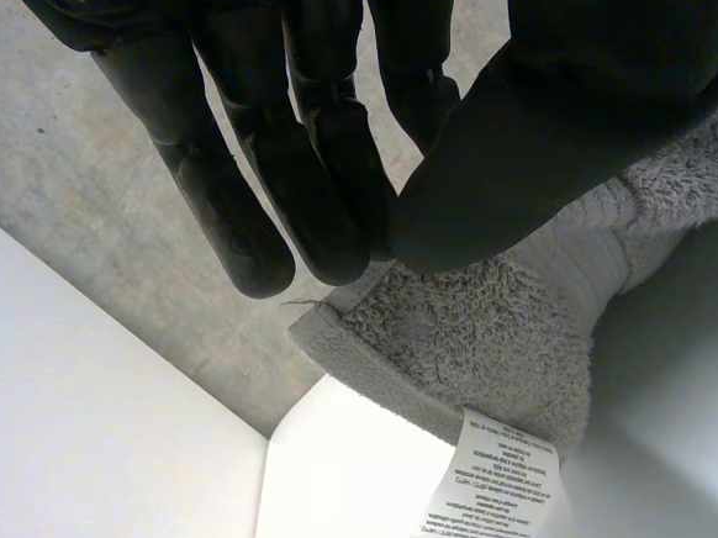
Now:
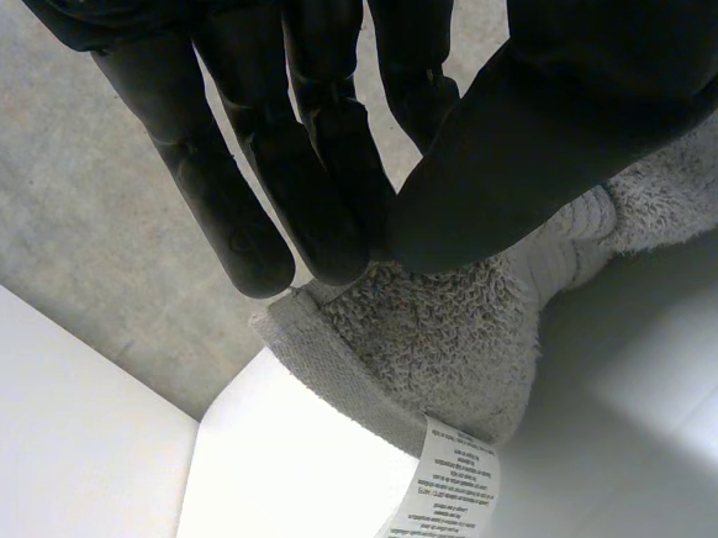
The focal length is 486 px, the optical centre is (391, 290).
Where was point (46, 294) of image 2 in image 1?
[132, 311]
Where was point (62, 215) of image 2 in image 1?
[149, 237]
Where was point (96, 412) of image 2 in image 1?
[177, 427]
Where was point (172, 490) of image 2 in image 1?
[246, 507]
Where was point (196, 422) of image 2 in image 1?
[266, 440]
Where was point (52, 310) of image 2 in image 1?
[136, 327]
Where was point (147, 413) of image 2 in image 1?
[221, 429]
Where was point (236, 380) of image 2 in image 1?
[304, 399]
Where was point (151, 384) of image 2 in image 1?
[223, 400]
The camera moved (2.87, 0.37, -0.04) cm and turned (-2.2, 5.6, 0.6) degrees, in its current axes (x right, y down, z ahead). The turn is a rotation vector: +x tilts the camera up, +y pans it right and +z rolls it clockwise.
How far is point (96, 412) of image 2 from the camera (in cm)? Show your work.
In image 1: (177, 427)
Lens distortion: small
Without the rotation = (177, 427) rotated by (2.2, -5.6, -0.6) degrees = (122, 416)
Parallax in x = 122 − 96 = 26 px
Pixels from centre = 122 − 391 = -269 px
Depth = (focal length × move right − pixels from centre × move ahead) ÷ parallax = (486 × 2.87 − (-269) × (-0.04)) ÷ 26 = (1394.82 − 10.76) ÷ 26 = 1384.06 ÷ 26 = 53.2 cm
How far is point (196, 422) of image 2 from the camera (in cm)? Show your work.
In image 1: (266, 440)
Lens distortion: small
Without the rotation = (266, 440) rotated by (2.2, -5.6, -0.6) degrees = (217, 426)
Parallax in x = 217 − 196 = 21 px
Pixels from centre = 217 − 391 = -174 px
Depth = (focal length × move right − pixels from centre × move ahead) ÷ parallax = (486 × 2.87 − (-174) × (-0.04)) ÷ 21 = (1394.82 − 6.96) ÷ 21 = 1387.86 ÷ 21 = 66.1 cm
